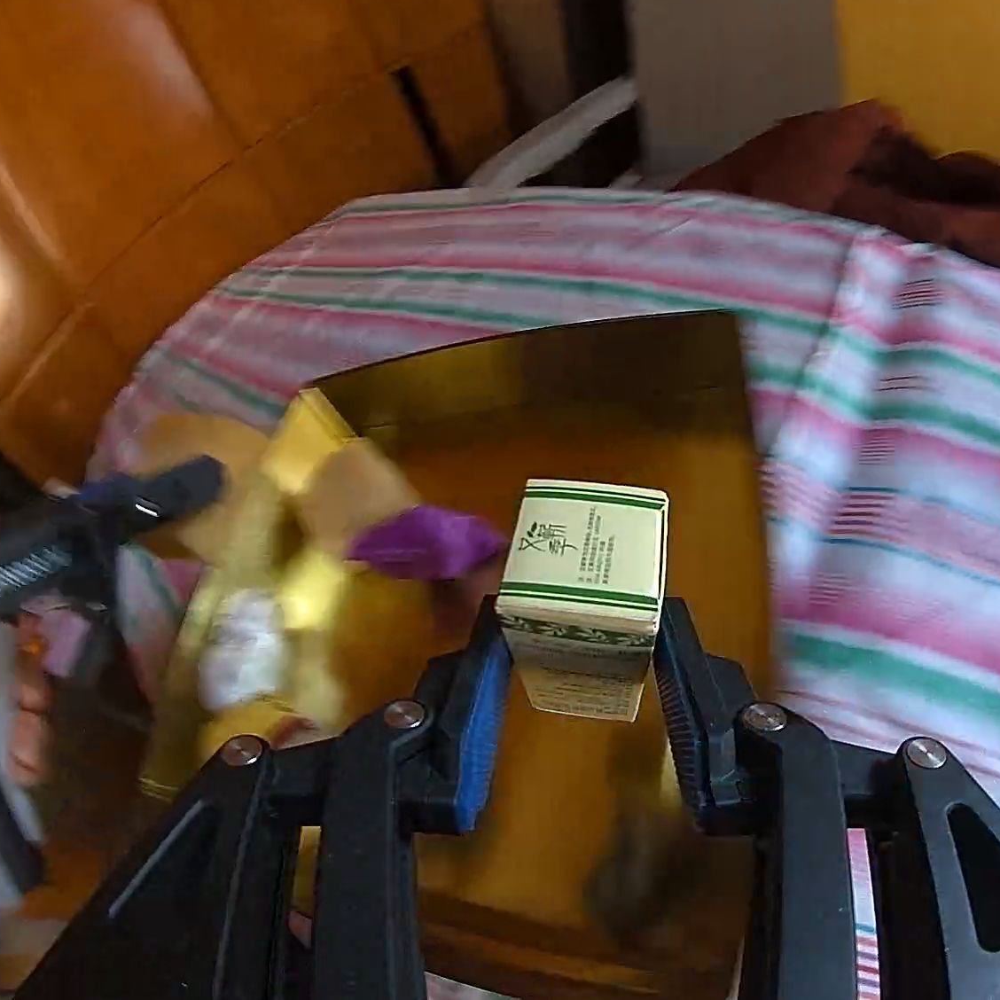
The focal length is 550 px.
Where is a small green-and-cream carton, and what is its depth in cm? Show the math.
Location: (583, 566)
Edge pixels: (498, 590), (662, 608)
Span in the image = √((662 − 498)² + (608 − 590)²) = 165 px
True span ≈ 3.0 cm
Depth = focal length × true span / span in the image = 550 × 3.0 / 165 = 10.0 cm
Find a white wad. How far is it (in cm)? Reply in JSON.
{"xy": [242, 646], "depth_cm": 21.5}
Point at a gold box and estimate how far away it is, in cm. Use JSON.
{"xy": [601, 380], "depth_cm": 28.9}
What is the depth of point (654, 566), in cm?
10.1
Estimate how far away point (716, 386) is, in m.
0.272
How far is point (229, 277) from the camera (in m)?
0.780
